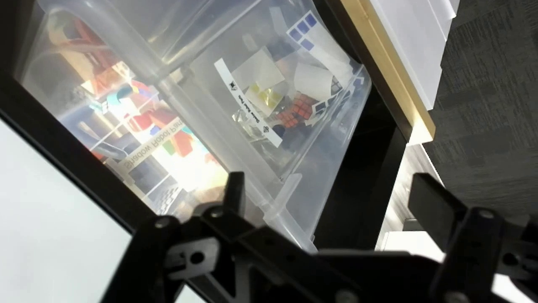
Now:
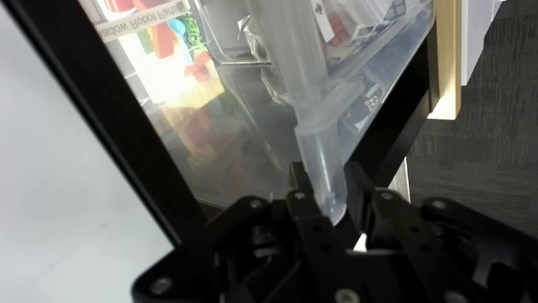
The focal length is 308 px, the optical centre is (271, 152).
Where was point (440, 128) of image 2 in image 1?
[456, 131]
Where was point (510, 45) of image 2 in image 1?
[486, 40]
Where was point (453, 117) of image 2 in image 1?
[430, 138]
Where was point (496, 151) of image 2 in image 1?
[519, 136]
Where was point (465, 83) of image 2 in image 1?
[430, 107]
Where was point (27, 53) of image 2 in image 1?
[119, 228]
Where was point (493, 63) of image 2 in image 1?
[478, 60]
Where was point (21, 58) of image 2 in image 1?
[117, 232]
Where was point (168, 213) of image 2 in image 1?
[208, 290]
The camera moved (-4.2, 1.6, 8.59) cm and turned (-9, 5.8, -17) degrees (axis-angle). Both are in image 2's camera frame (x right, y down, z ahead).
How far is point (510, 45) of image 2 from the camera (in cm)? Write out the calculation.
Match in image 1: (486, 40)
Lens distortion: small
Corrected for the turn = (486, 40) rotated by (9, -5.8, 17) degrees = (482, 57)
Disparity in x = 482 - 510 = -28 px
Pixels from centre = 482 - 271 = 211 px
Depth = (focal length · move right - pixels from centre · move ahead) / disparity = (308 · (-4.2) - 211 · 8.59) / (-28) = (-1293.6 - 1812.49) / (-28) = -3106.09 / (-28) = 110.9 cm
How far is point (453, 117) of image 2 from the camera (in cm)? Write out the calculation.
Match in image 1: (430, 138)
Lens distortion: small
Corrected for the turn = (430, 138) rotated by (9, -5.8, 17) degrees = (398, 133)
Disparity in x = 398 - 453 = -55 px
Pixels from centre = 398 - 271 = 127 px
Depth = (focal length · move right - pixels from centre · move ahead) / disparity = (308 · (-4.2) - 127 · 8.59) / (-55) = (-1293.6 - 1090.93) / (-55) = -2384.53 / (-55) = 43.4 cm
